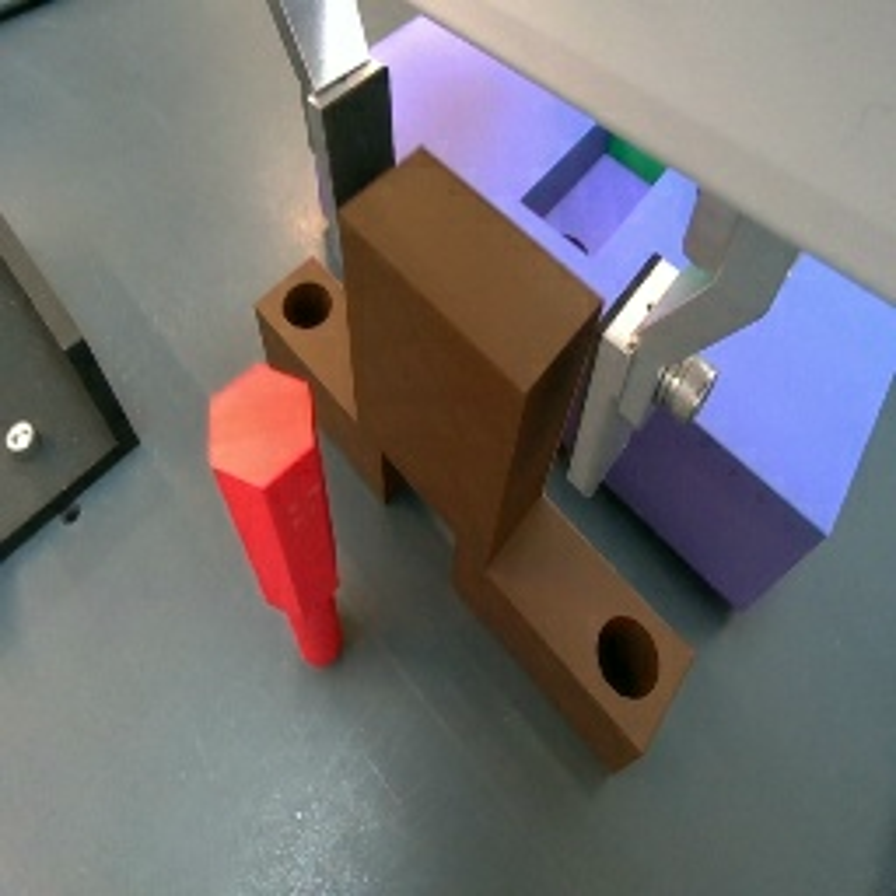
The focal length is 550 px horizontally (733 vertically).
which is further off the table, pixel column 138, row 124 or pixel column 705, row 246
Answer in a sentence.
It's pixel column 705, row 246.
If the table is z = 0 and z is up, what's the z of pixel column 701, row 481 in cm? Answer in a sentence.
It's 3.9 centimeters up.
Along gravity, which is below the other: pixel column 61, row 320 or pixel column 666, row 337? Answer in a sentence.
It's pixel column 61, row 320.
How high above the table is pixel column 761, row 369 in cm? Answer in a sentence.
It's 5.5 centimeters up.
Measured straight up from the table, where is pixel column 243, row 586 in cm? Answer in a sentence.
It's 0.0 centimeters up.
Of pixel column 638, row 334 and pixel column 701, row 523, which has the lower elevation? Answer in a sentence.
It's pixel column 701, row 523.
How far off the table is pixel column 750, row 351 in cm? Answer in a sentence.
Its height is 5.4 centimeters.
